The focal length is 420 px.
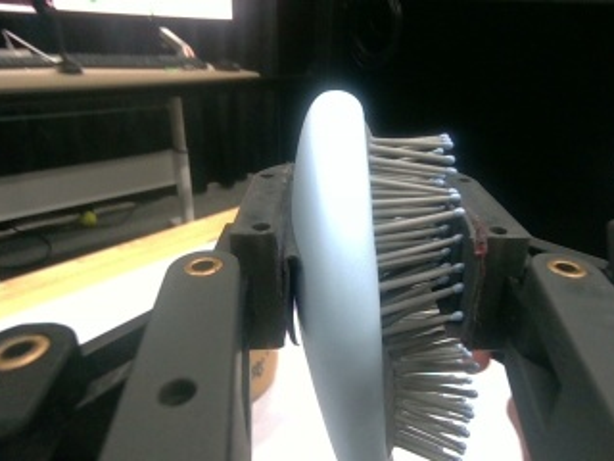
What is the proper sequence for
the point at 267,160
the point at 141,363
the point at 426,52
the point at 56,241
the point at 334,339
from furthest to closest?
the point at 267,160, the point at 56,241, the point at 426,52, the point at 334,339, the point at 141,363

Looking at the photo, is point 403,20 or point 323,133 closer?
point 323,133

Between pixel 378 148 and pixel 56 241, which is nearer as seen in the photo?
pixel 378 148

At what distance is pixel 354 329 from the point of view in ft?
0.263

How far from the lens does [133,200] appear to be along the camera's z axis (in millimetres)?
2229

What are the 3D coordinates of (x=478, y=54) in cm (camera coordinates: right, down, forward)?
(49.8, -50.9, 116.5)

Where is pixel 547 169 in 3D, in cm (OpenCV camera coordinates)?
(66.3, -16.7, 109.2)

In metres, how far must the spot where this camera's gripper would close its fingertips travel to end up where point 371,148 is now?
0.020

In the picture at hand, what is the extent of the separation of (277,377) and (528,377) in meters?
0.273

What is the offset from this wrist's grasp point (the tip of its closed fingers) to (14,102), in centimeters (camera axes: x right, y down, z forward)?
(-65.7, -27.8, 86.3)

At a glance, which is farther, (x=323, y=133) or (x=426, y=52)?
(x=426, y=52)

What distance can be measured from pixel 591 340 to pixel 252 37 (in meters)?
1.694

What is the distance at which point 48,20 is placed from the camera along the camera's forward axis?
145.9cm

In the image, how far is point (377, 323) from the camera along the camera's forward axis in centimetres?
8.2

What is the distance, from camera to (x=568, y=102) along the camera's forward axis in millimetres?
1010

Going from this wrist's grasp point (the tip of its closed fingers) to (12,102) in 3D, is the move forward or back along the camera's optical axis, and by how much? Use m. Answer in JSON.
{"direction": "forward", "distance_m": 0.862}

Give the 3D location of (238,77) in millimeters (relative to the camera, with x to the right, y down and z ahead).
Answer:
(-218, -497, 1376)

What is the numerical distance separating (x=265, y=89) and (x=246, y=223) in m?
1.426

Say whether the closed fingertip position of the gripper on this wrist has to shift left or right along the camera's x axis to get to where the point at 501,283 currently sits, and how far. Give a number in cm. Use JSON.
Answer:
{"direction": "right", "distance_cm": 2.8}

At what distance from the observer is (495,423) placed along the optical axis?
0.942 feet

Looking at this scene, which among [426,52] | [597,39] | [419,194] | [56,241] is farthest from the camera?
[56,241]

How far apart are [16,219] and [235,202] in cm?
99.0

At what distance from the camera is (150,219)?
2139mm

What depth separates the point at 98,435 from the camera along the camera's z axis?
0.067 meters

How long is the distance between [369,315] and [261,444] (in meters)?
0.232

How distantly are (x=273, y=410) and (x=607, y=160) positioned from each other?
106.9 cm

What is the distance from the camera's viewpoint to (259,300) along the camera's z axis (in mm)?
87
